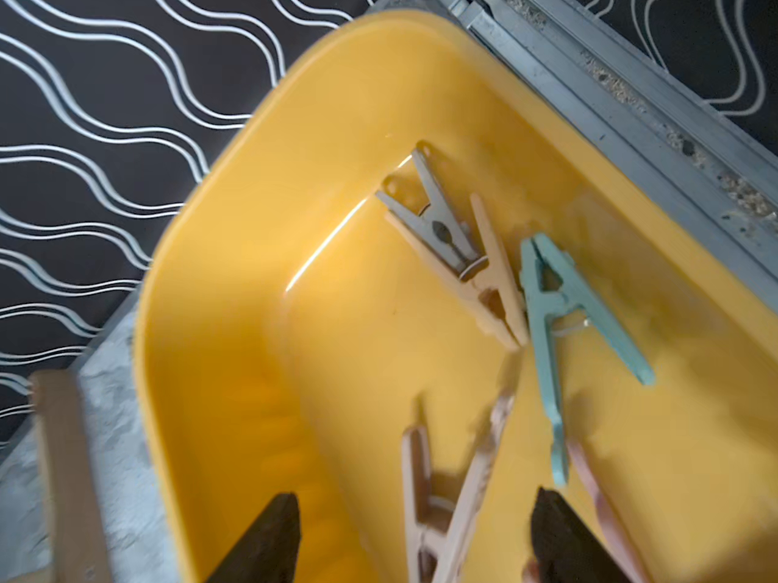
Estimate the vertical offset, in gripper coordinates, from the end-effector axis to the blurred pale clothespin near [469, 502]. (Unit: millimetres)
36 down
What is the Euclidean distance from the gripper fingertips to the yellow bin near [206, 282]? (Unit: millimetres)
137
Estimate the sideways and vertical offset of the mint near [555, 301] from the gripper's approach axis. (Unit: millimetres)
43 to the right and 24 up
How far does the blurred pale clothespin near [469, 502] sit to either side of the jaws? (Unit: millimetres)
15 to the right
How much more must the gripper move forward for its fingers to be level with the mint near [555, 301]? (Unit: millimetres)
58
